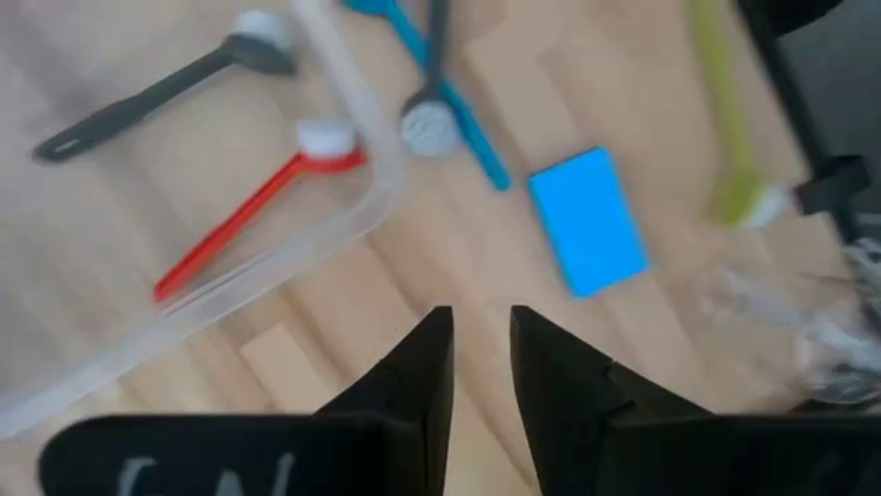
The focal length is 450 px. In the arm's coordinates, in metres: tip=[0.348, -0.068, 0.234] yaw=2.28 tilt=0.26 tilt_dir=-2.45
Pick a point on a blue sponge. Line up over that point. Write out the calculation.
Blue sponge: at (576, 192)
Spot straight below the gripper: (456, 249)
Gap right in the image: about 0.090 m
Gap up in the image: about 0.044 m
Image right, in the arm's axes = (cos(yaw), sin(yaw)) = (cos(2.28), sin(2.28)) = (-0.651, 0.759)
Image up, in the arm's axes = (-sin(yaw), cos(yaw)) = (-0.759, -0.651)
Move = gap right * image right + gap up * image up = 0.090 * (-0.651, 0.759) + 0.044 * (-0.759, -0.651) = (-0.092, 0.040) m
New position = tip + move = (0.348, -0.068) + (-0.092, 0.040) = (0.256, -0.028) m
Length of the move = sqrt((-0.092)^2 + 0.040^2) = 0.100 m
Lined up before the move (within 0.02 m)? 0.100 >= 0.02, so no
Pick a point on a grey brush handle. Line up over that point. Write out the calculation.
Grey brush handle: at (127, 112)
Spot straight below the gripper: (456, 249)
Gap right in the image: about -0.240 m
Gap up in the image: about 0.104 m
Image right, in the arm's axes = (cos(yaw), sin(yaw)) = (cos(2.28), sin(2.28)) = (-0.651, 0.759)
Image up, in the arm's axes = (-sin(yaw), cos(yaw)) = (-0.759, -0.651)
Move = gap right * image right + gap up * image up = -0.240 * (-0.651, 0.759) + 0.104 * (-0.759, -0.651) = (0.077, -0.250) m
New position = tip + move = (0.348, -0.068) + (0.077, -0.250) = (0.425, -0.318) m
Length of the move = sqrt(0.077^2 + (-0.250)^2) = 0.262 m
Lined up before the move (within 0.02 m)? 0.262 >= 0.02, so no
